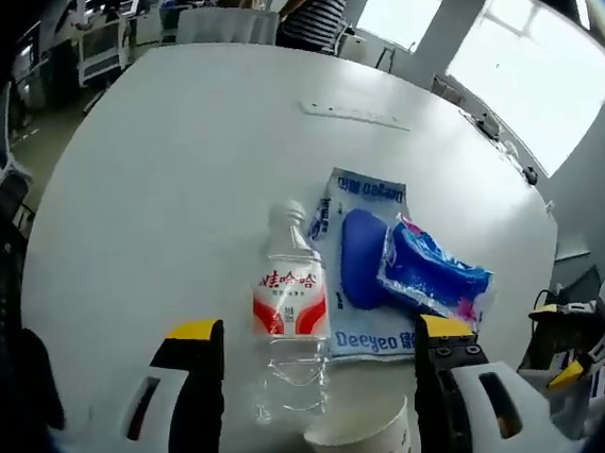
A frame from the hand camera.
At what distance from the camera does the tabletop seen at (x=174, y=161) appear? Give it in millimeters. ~237 millimeters.
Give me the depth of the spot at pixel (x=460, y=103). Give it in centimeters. ~180.6 centimeters.
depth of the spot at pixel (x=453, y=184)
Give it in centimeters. ~39.2 centimeters.
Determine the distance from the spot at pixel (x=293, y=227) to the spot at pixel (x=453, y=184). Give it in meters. ~0.401 meters.
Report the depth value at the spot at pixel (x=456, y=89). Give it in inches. ~70.4 inches.
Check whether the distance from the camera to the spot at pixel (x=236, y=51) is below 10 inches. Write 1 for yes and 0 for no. 0
